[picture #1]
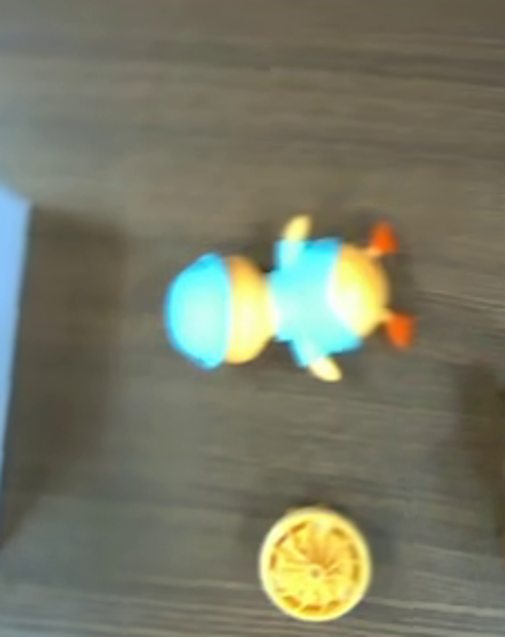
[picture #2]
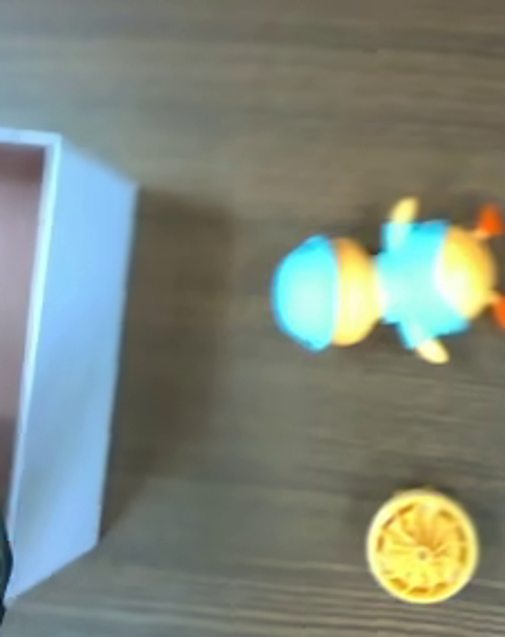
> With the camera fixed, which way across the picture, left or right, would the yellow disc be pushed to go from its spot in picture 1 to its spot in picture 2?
right
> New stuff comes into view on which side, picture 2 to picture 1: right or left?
right
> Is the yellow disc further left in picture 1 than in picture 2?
yes
